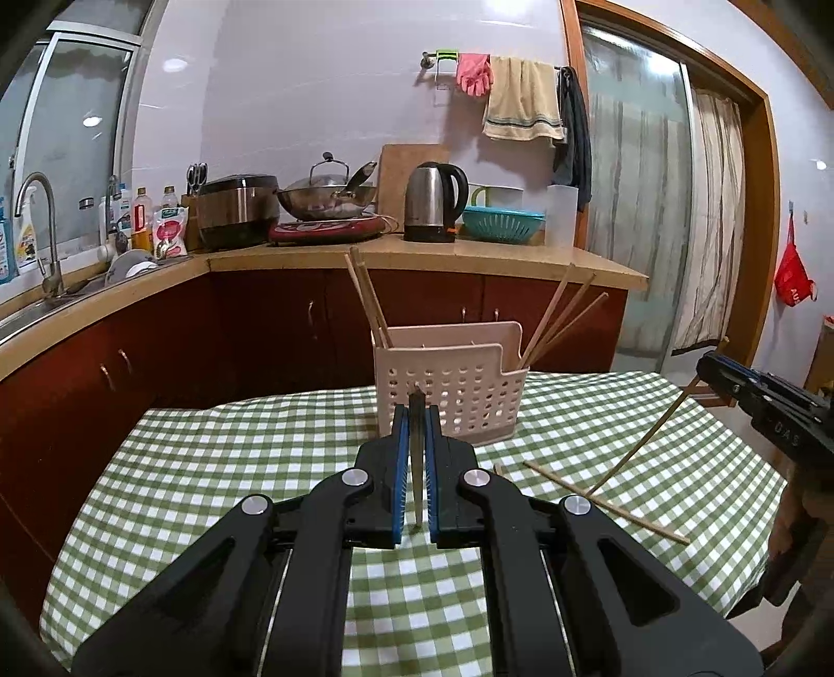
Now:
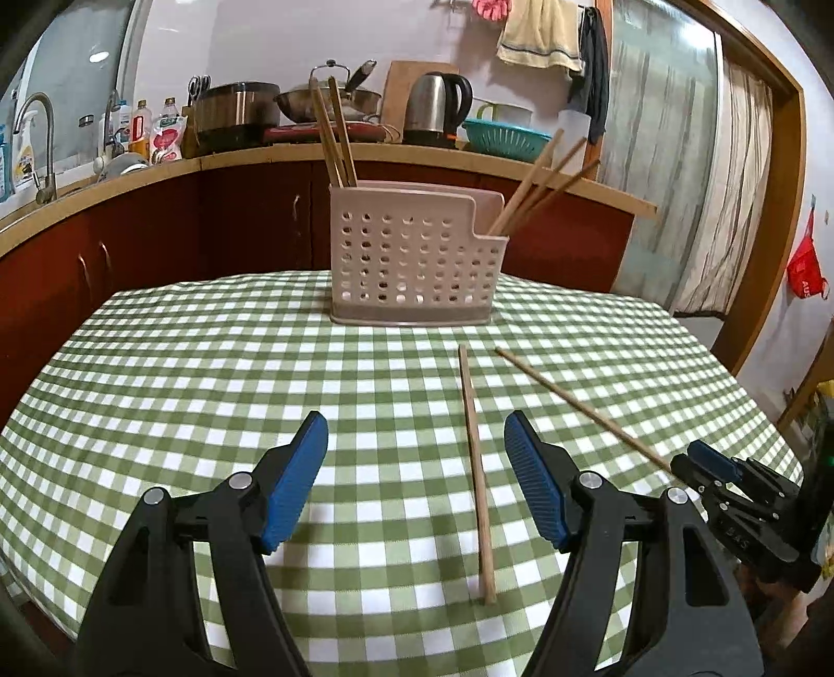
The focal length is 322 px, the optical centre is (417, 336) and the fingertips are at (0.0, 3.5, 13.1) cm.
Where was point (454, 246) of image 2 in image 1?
[485, 385]
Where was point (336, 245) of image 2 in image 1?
[383, 395]
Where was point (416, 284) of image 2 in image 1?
[454, 418]
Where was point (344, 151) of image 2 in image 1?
[376, 308]
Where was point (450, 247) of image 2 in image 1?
[482, 386]
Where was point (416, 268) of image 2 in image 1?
[454, 407]
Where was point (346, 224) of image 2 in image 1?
[392, 378]
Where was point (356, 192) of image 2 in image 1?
[399, 352]
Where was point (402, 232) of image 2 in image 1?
[441, 381]
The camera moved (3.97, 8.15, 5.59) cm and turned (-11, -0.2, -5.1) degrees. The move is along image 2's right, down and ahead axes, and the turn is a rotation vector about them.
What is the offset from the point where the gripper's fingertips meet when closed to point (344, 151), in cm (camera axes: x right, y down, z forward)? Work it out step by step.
Same point in image 1: (376, 308)
Lens distortion: too large to triangulate
Estimated depth ≈ 24.4 cm
Right of the camera ≈ -6.4 cm
Down from the camera ≈ -16.3 cm
From the fingertips = (right, down, depth) − fingertips = (-6.4, -16.3, 24.4) − (0.0, 3.5, 13.1) = (-6.4, -19.8, 11.3) cm
Is that point where the fingertips would close? no
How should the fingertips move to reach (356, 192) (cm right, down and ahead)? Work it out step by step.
Same point in image 1: (399, 352)
Lens distortion: too large to triangulate
Estimated depth ≈ 26.4 cm
Right of the camera ≈ -5.4 cm
Down from the camera ≈ -12.9 cm
From the fingertips = (right, down, depth) − fingertips = (-5.4, -12.9, 26.4) − (0.0, 3.5, 13.1) = (-5.4, -16.4, 13.3) cm
Is that point where the fingertips would close? no
